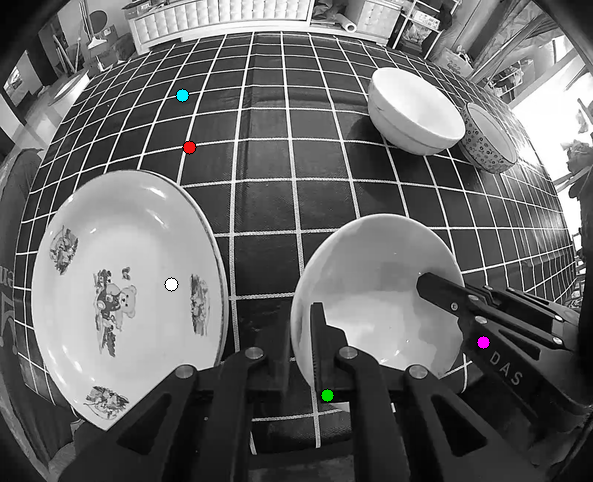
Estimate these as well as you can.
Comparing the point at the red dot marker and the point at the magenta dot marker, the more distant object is the point at the red dot marker.
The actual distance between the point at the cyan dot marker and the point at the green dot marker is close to 31.0 cm.
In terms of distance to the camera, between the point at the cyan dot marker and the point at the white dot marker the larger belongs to the point at the cyan dot marker.
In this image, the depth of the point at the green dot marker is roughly 6.4 cm.
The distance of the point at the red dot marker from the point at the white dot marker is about 13.2 cm.
